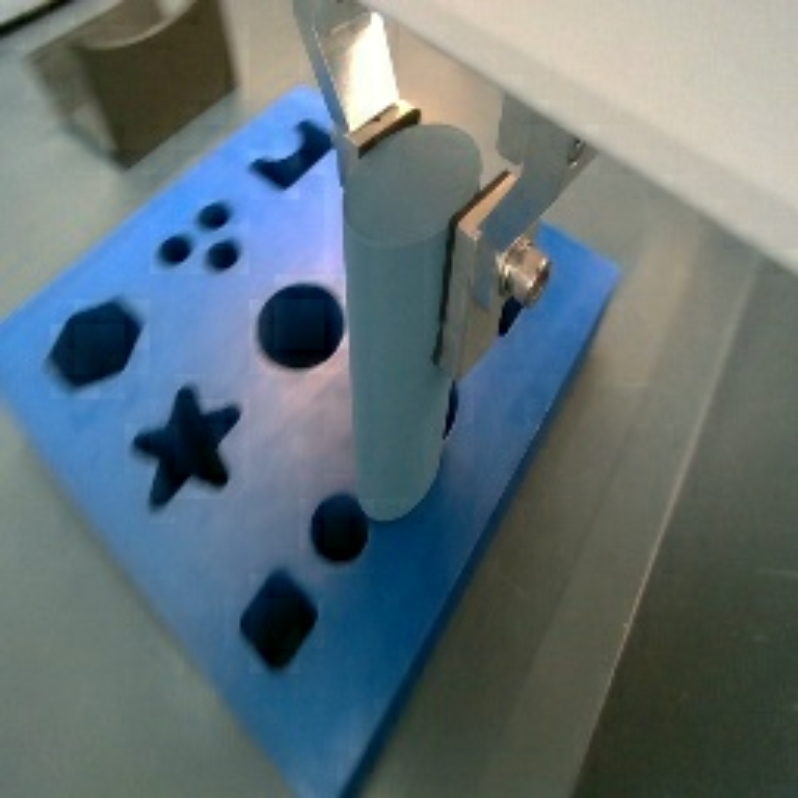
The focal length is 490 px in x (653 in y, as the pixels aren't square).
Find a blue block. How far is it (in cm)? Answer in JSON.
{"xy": [316, 653], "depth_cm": 16.8}
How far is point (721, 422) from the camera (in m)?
0.250
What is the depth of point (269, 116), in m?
0.313
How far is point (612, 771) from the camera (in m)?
0.182
